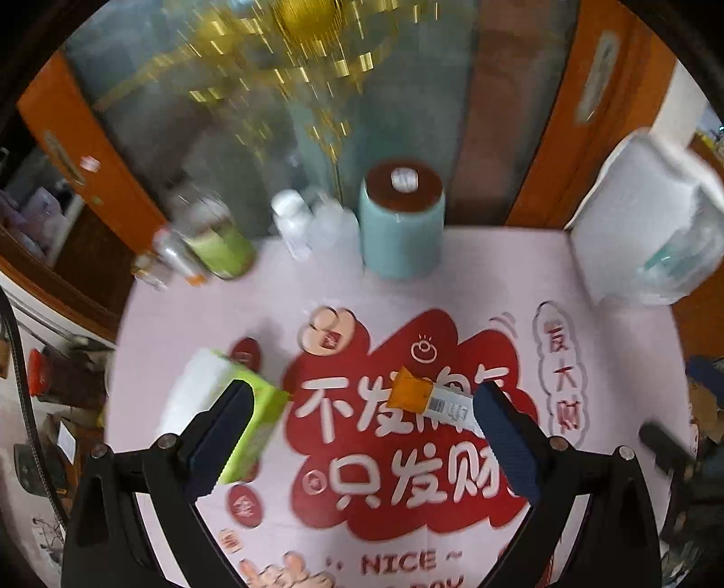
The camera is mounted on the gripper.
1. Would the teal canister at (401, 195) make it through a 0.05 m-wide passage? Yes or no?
No.
